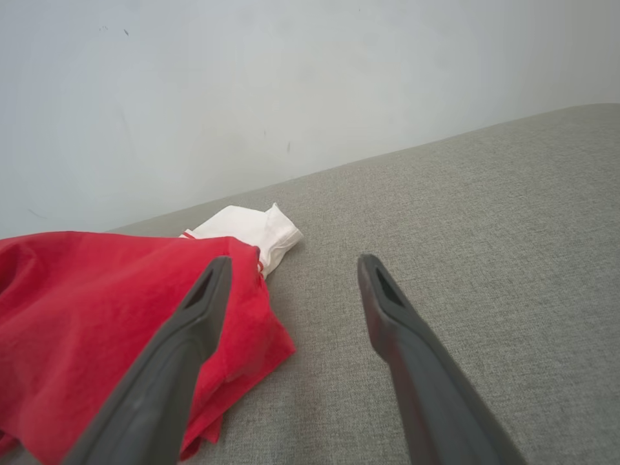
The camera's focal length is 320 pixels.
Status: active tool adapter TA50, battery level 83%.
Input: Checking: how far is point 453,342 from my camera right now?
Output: 166mm.
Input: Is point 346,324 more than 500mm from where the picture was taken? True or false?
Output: False.
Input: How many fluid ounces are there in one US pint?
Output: 16 fluid ounces.
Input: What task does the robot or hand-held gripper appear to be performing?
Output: Handling or picking up cloth items.
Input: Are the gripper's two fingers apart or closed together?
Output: The gripper's two fingers are apart.
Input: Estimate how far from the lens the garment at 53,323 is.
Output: 159mm.
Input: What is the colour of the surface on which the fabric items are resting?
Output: The surface is grey.
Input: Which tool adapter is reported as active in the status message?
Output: The active tool adapter is TA50.
